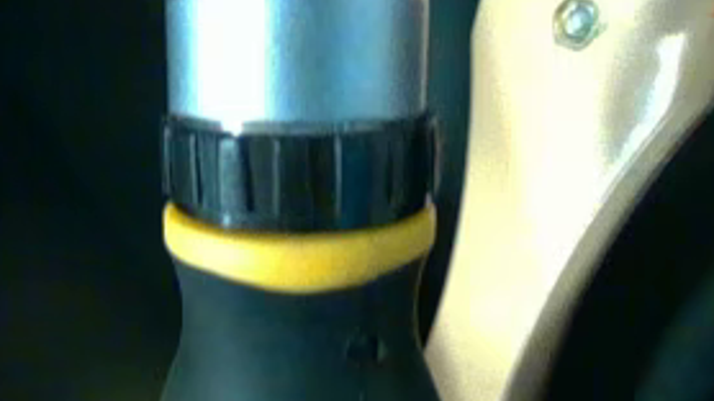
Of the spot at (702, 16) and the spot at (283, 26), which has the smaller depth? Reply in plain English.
I'd say the spot at (283, 26).
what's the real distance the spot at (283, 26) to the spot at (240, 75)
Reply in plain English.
My estimate is 0.5 cm.
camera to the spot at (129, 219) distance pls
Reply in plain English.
Estimated at 17.2 cm.
